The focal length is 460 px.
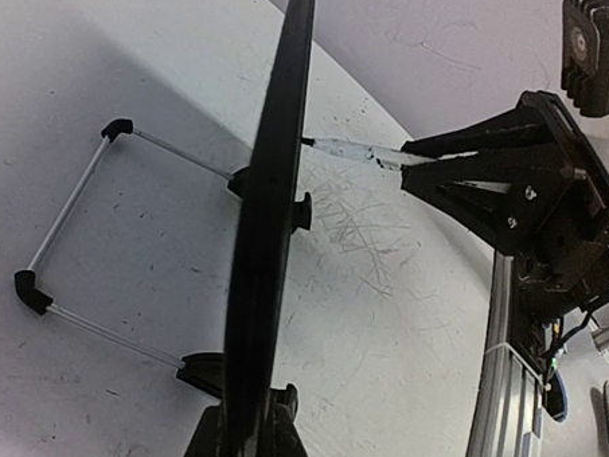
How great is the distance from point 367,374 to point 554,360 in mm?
336

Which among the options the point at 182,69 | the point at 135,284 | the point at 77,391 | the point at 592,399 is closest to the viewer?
the point at 77,391

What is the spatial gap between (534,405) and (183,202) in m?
0.436

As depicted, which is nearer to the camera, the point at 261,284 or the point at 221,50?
the point at 261,284

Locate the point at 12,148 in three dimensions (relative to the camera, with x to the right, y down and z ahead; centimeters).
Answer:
(-18.2, -4.8, 24.3)

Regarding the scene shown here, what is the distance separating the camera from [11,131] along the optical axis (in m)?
0.247

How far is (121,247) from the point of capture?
26.2 centimetres

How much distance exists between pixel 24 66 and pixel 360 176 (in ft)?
1.153

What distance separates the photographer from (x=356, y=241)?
0.423 meters

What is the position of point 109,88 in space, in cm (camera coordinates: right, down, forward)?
(-15.3, -11.0, 32.7)

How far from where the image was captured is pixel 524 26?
569mm

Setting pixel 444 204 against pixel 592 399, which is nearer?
pixel 444 204

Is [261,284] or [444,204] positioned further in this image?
[444,204]

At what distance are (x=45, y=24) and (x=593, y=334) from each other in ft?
3.189

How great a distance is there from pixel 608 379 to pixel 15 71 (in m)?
0.984

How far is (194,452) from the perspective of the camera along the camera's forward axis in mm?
74

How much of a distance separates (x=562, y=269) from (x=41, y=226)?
283 millimetres

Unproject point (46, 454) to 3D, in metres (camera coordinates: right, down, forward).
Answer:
(-0.115, 0.109, 0.172)

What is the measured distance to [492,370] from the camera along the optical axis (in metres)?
0.449

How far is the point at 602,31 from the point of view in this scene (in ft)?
0.464

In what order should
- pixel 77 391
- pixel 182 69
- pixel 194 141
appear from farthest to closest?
pixel 182 69, pixel 194 141, pixel 77 391

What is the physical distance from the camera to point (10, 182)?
231 millimetres

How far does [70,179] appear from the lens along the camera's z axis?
262mm
